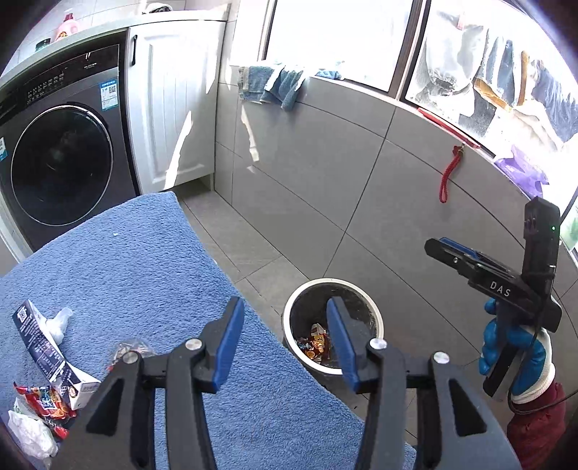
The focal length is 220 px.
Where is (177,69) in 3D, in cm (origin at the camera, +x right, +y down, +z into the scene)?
(-42.1, -67.7, 58.6)

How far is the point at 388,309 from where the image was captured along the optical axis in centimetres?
62.7

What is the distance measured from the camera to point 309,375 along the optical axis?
21.2 cm

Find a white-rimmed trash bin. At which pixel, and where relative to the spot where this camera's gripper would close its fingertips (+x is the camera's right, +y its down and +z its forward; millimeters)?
(289, 318), offset (7, 128, 335)

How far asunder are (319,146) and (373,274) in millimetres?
404

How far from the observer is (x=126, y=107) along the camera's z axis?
0.55 metres

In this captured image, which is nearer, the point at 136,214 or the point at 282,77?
the point at 136,214

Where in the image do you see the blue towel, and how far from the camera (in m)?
[144, 260], 0.263 m

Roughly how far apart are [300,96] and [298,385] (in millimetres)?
653

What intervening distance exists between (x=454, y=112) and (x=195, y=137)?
3.617ft

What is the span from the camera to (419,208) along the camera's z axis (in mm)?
437

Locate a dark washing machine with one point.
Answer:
(54,159)

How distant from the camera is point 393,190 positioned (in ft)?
1.54

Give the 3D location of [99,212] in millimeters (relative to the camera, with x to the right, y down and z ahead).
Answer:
(-772, -132, 674)

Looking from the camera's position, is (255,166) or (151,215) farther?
(255,166)

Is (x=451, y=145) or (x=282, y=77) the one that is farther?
(x=282, y=77)

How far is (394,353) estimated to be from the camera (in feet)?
0.23

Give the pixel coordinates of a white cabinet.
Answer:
(173,108)

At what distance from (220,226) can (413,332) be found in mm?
903

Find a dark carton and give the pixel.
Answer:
(47, 350)

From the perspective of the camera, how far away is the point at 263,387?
19.1 cm

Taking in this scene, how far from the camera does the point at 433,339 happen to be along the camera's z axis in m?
0.53

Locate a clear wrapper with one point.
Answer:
(130,349)
